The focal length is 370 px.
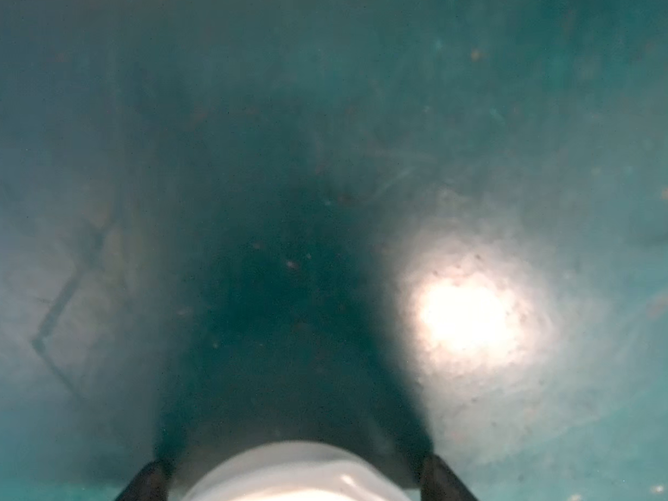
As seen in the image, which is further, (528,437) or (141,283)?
(528,437)

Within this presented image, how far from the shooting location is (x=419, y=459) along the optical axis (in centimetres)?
9.4

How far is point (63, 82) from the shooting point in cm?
5.9

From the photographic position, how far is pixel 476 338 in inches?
3.29

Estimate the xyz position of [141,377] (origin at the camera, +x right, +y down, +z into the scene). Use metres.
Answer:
(-0.044, 0.027, 0.078)

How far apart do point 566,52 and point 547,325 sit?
0.162 feet

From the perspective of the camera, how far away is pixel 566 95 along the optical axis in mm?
69

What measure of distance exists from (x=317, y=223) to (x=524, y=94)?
1.62 inches

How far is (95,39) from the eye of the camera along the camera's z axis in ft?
0.188

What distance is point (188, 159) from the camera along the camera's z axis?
6.5 cm

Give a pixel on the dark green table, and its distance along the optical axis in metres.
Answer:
[2,188], 0.062 metres

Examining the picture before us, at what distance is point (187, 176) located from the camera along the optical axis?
0.216ft

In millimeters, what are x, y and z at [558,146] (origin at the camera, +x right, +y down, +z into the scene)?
(40, -17, 72)

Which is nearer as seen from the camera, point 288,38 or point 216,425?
point 288,38

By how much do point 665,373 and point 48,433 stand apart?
0.479 feet

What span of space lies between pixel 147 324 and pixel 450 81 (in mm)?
74

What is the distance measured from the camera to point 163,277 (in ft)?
0.234
